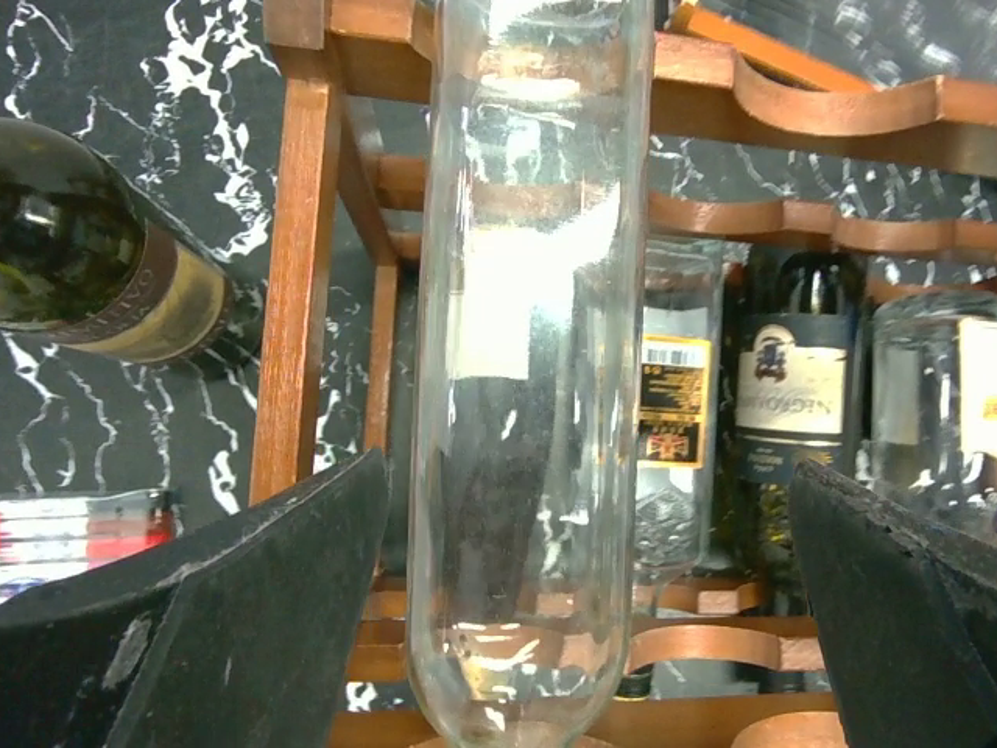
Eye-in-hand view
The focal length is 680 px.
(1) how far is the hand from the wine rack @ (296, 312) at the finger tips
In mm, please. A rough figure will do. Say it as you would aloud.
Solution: ninety-four millimetres
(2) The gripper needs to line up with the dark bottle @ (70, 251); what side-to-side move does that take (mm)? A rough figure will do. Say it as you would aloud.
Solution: left: one hundred seventy-four millimetres
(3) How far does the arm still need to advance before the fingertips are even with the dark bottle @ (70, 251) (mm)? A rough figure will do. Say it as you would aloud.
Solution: ninety-five millimetres
